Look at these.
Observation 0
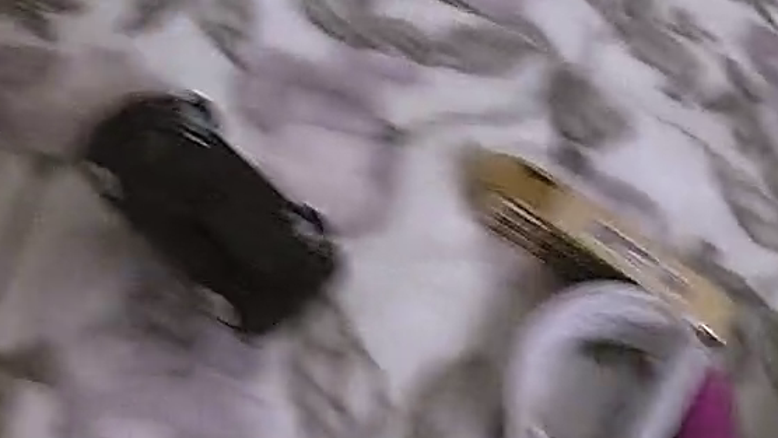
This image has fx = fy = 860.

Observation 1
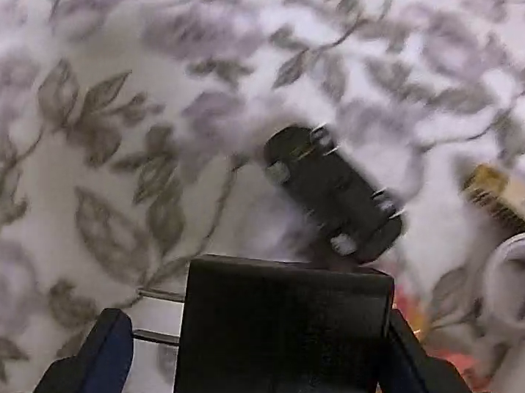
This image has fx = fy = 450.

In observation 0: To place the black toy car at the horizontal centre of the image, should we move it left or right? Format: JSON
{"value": "right"}

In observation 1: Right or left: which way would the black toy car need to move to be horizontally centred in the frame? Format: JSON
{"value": "left"}

